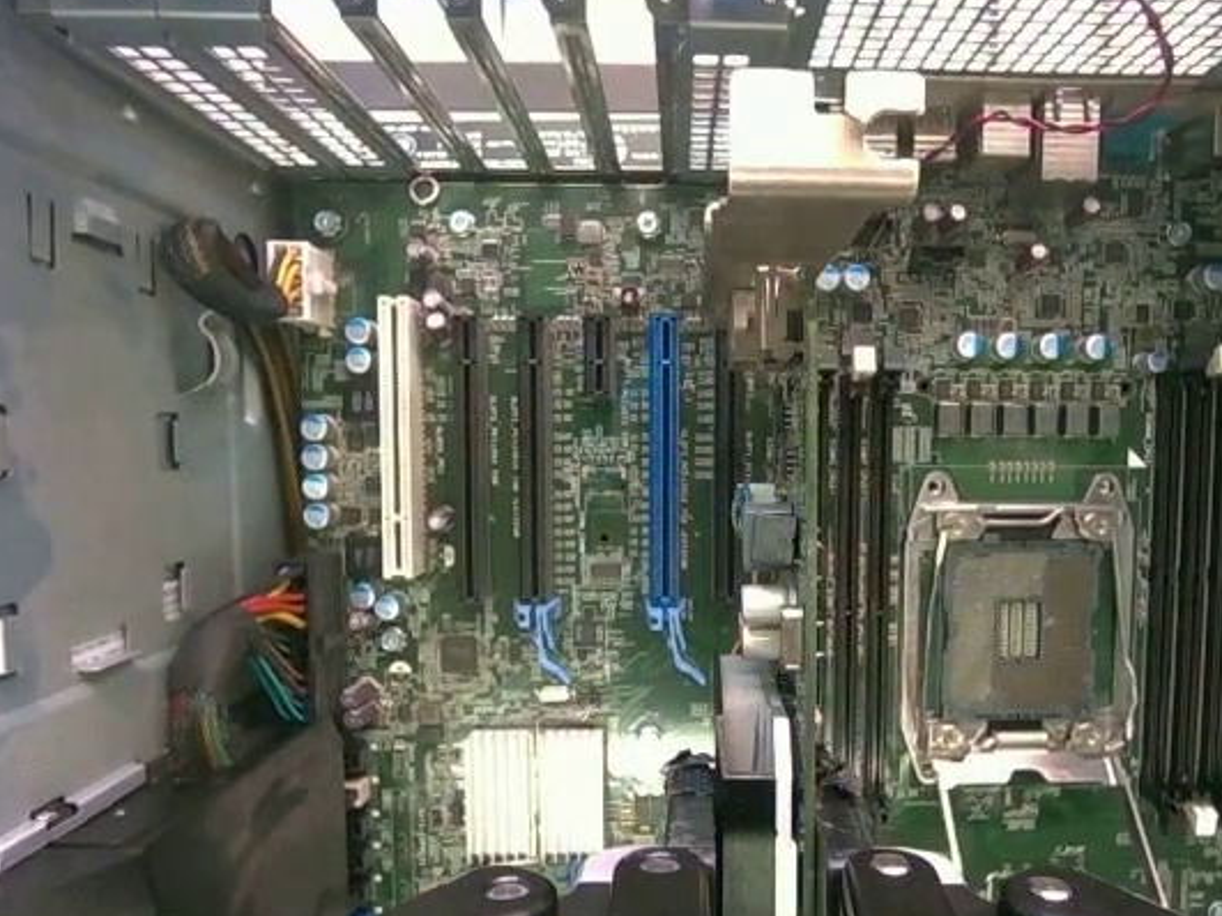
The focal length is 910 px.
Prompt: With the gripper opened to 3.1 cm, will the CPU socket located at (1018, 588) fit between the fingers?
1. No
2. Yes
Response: 1. No

